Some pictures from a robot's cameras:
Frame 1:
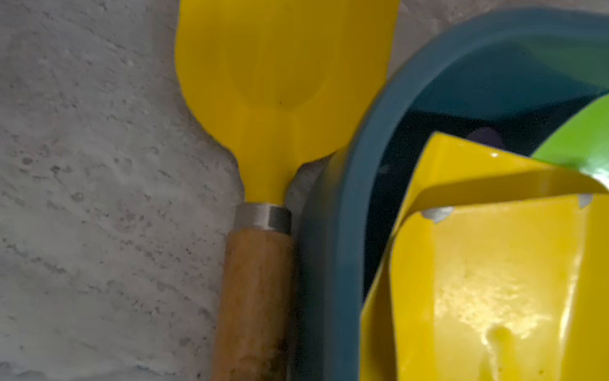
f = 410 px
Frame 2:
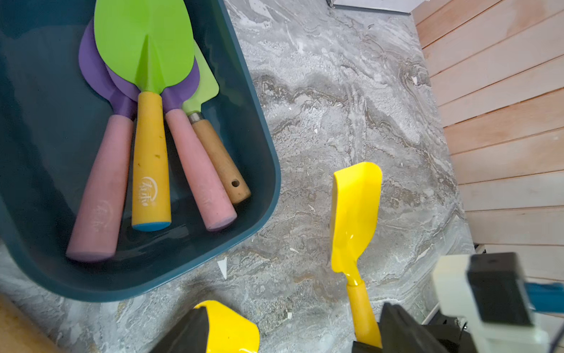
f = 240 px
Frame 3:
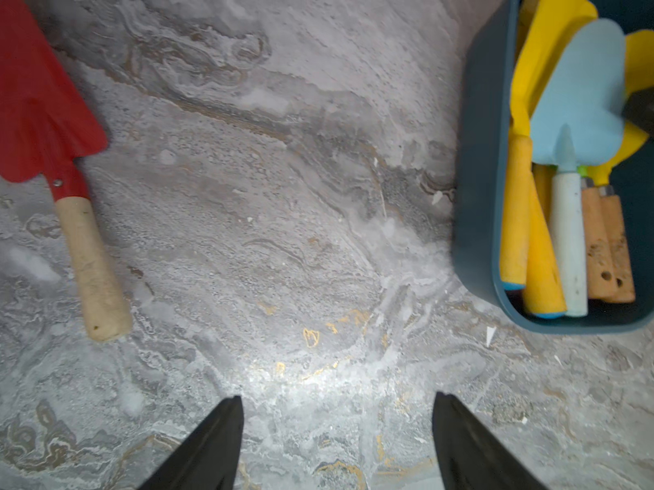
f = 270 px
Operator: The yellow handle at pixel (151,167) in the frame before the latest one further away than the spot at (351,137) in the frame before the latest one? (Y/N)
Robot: N.
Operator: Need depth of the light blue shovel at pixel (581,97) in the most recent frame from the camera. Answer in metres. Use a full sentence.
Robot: From the lens, the light blue shovel at pixel (581,97) in the most recent frame is about 0.189 m away.
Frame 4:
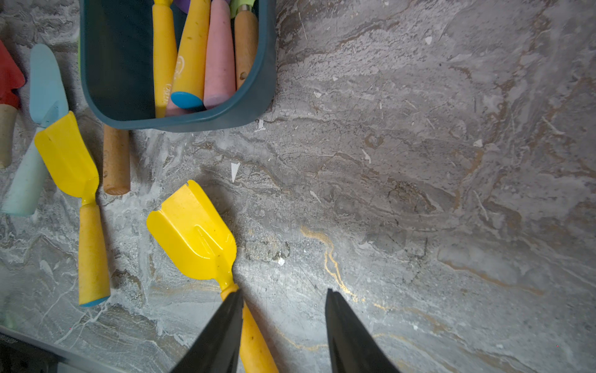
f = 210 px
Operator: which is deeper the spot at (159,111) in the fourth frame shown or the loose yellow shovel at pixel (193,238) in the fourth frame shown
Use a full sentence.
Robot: Between the loose yellow shovel at pixel (193,238) in the fourth frame shown and the spot at (159,111) in the fourth frame shown, the one that lies farther from the camera is the loose yellow shovel at pixel (193,238) in the fourth frame shown.
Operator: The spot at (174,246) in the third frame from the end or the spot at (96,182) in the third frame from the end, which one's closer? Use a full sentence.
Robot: Comparing the spot at (96,182) in the third frame from the end with the spot at (174,246) in the third frame from the end, the nearer to the camera is the spot at (96,182) in the third frame from the end.
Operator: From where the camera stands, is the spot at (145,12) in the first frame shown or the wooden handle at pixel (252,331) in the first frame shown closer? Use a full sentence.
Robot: Between the spot at (145,12) in the first frame shown and the wooden handle at pixel (252,331) in the first frame shown, the one more in the foreground is the wooden handle at pixel (252,331) in the first frame shown.
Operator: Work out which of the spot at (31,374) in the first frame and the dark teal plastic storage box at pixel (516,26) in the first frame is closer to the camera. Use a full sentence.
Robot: The spot at (31,374) in the first frame and the dark teal plastic storage box at pixel (516,26) in the first frame differ in depth, and the closer of them is the dark teal plastic storage box at pixel (516,26) in the first frame.
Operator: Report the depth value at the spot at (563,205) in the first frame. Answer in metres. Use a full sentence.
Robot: In camera coordinates, the spot at (563,205) in the first frame has a depth of 0.113 m.
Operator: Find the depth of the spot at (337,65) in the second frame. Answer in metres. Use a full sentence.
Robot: Relative to the camera, the spot at (337,65) in the second frame sits at a depth of 0.366 m.
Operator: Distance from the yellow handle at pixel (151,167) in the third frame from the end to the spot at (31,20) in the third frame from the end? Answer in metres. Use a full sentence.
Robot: The segment joining the spot at (31,20) in the third frame from the end and the yellow handle at pixel (151,167) in the third frame from the end has a length of 0.136 m.
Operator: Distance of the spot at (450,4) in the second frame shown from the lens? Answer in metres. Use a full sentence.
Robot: The image puts the spot at (450,4) in the second frame shown at a depth of 0.507 m.
